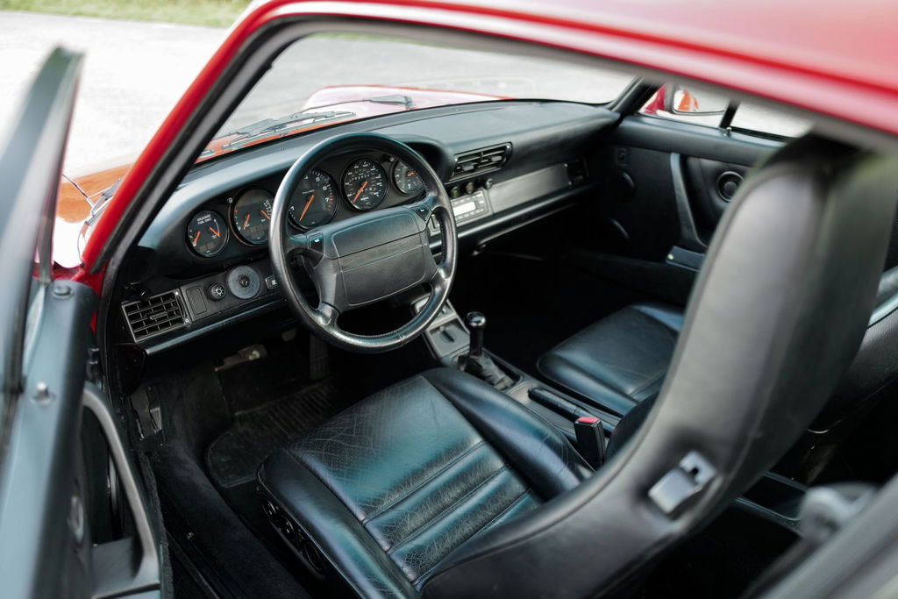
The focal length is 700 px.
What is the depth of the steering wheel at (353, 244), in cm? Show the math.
Edges: (363, 132), (363, 353)
Real span ≈ 39.6 cm
Span in the image = 353 - 132 = 221 px
Distance = focal length · real span / span in the image = 700 · 39.6 / 221 = 125.4 cm
